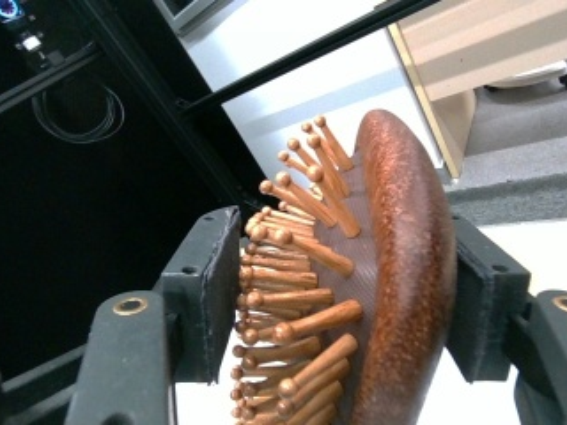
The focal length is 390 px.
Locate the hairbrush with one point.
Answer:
(381, 284)

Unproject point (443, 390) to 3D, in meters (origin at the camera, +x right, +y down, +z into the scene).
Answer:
(0.102, 0.113, 0.239)

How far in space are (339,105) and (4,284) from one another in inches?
46.85

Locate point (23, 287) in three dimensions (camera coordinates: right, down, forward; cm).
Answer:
(-76.0, 22.1, 113.8)

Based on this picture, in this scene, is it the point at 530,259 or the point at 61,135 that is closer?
the point at 530,259

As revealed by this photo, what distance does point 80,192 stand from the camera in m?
1.260

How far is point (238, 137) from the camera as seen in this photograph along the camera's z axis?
1330mm

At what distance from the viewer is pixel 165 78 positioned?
1316 millimetres

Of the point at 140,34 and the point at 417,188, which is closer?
the point at 417,188

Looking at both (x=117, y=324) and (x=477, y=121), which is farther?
(x=477, y=121)

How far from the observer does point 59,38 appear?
3.964 feet

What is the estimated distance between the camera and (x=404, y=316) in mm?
64

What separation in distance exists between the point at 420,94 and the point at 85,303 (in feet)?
4.198

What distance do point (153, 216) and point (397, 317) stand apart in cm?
142.9

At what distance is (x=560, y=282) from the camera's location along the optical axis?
0.268m

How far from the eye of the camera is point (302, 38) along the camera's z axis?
49.28 inches

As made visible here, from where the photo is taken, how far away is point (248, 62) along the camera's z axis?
4.631 feet

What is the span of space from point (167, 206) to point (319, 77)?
724mm
